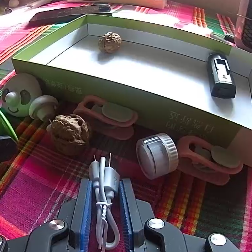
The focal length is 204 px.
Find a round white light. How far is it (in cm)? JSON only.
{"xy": [156, 155], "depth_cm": 11.8}
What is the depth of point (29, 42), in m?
0.287
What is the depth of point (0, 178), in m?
0.137
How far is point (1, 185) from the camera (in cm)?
13.4
